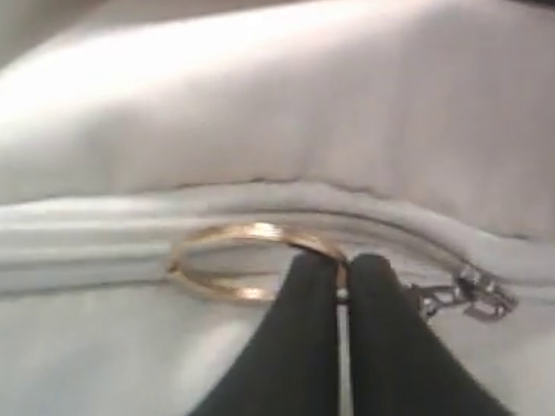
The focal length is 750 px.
> Let me know the depth of the spot at column 266, row 404. (Unit: millimeters) Leave out the unit.
80
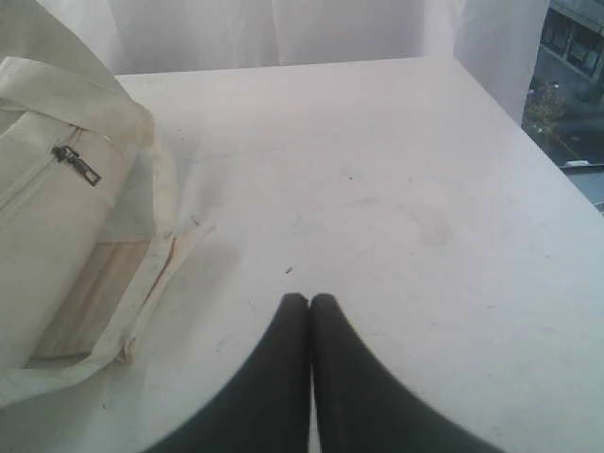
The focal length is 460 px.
> Let me know the depth of the spot at column 28, row 342. (Unit: millimeters) Leave out the unit.
262
